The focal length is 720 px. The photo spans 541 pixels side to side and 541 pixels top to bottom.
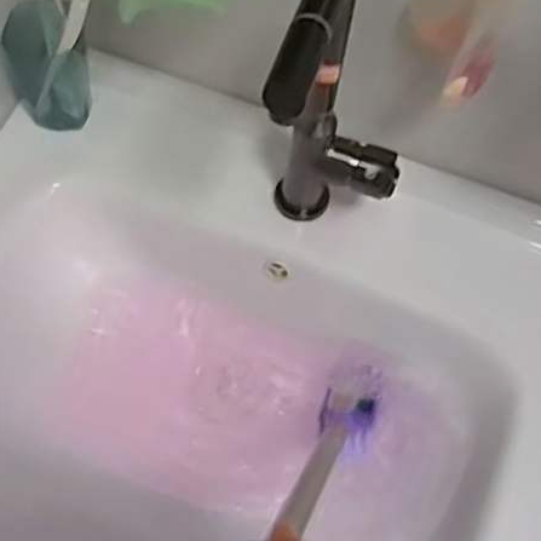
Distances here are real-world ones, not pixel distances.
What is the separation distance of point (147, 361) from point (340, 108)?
12.21 inches

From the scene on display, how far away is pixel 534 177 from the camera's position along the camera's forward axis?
2.576 feet

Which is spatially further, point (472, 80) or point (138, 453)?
point (138, 453)

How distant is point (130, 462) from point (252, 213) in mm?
286

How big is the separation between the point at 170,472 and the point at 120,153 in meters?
0.33

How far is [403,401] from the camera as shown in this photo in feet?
2.24

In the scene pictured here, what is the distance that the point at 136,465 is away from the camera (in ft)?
2.36

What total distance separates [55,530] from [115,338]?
0.21 metres

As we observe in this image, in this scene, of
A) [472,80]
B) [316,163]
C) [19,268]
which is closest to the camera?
[472,80]

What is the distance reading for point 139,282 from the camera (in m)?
0.75

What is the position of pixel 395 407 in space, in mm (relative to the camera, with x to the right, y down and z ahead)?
(117, 131, 686)

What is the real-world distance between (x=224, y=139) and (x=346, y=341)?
0.24 metres

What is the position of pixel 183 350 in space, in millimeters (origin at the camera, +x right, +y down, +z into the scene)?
(-92, 84, 748)

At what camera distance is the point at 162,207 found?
748mm

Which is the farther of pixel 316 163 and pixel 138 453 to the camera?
pixel 138 453

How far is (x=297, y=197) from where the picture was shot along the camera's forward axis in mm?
684

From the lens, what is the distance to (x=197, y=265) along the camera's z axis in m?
0.75

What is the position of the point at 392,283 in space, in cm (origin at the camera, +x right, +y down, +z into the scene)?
(11.4, 1.5, 70.4)

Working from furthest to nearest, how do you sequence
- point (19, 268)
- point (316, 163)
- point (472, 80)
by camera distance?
point (19, 268)
point (316, 163)
point (472, 80)

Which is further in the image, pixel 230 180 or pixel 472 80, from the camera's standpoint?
pixel 230 180

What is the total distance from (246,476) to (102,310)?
0.23 metres

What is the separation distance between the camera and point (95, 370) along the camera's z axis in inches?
28.91

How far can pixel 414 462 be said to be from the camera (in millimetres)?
660
